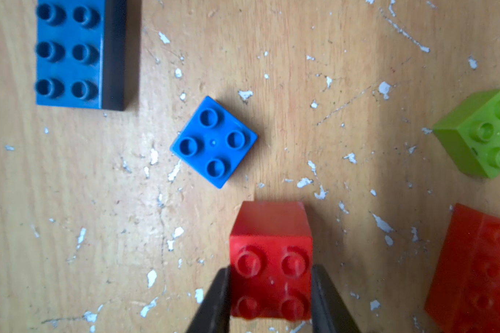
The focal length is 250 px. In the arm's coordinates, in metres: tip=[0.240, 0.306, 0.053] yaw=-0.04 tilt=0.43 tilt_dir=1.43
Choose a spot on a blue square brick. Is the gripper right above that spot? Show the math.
Blue square brick: at (213, 141)
Going straight down, the gripper lands at: (264, 280)
Offset right in the image ≈ -0.024 m
Offset up in the image ≈ 0.049 m
Image right, in the arm's axes = (cos(yaw), sin(yaw)) = (cos(-0.04), sin(-0.04)) = (0.999, -0.040)
Image up, in the arm's axes = (-sin(yaw), cos(yaw)) = (0.040, 0.999)
Move = offset right * image right + offset up * image up = -0.024 * (0.999, -0.040) + 0.049 * (0.040, 0.999) = (-0.022, 0.050) m
Goal = tip + move = (0.240, 0.306) + (-0.022, 0.050) = (0.218, 0.356) m
Length of the move = sqrt((-0.022)^2 + 0.050^2) = 0.055 m
Lined up (within 0.02 m)? 0.055 >= 0.02, so no
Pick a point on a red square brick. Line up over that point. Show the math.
Red square brick: at (271, 257)
Going straight down, the gripper lands at: (264, 280)
Offset right in the image ≈ 0.002 m
Offset up in the image ≈ 0.011 m
Image right, in the arm's axes = (cos(yaw), sin(yaw)) = (cos(-0.04), sin(-0.04)) = (0.999, -0.040)
Image up, in the arm's axes = (-sin(yaw), cos(yaw)) = (0.040, 0.999)
Move = offset right * image right + offset up * image up = 0.002 * (0.999, -0.040) + 0.011 * (0.040, 0.999) = (0.002, 0.011) m
Goal = tip + move = (0.240, 0.306) + (0.002, 0.011) = (0.242, 0.317) m
Length of the move = sqrt(0.002^2 + 0.011^2) = 0.011 m
Lined up already (within 0.02 m)? 0.011 < 0.02, so yes
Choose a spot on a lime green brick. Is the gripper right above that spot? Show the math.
Lime green brick: at (487, 132)
Going straight down, the gripper lands at: (264, 280)
Offset right in the image ≈ 0.110 m
Offset up in the image ≈ 0.054 m
Image right, in the arm's axes = (cos(yaw), sin(yaw)) = (cos(-0.04), sin(-0.04)) = (0.999, -0.040)
Image up, in the arm's axes = (-sin(yaw), cos(yaw)) = (0.040, 0.999)
Move = offset right * image right + offset up * image up = 0.110 * (0.999, -0.040) + 0.054 * (0.040, 0.999) = (0.112, 0.050) m
Goal = tip + move = (0.240, 0.306) + (0.112, 0.050) = (0.352, 0.356) m
Length of the move = sqrt(0.112^2 + 0.050^2) = 0.123 m
Lined up (within 0.02 m)? 0.123 >= 0.02, so no
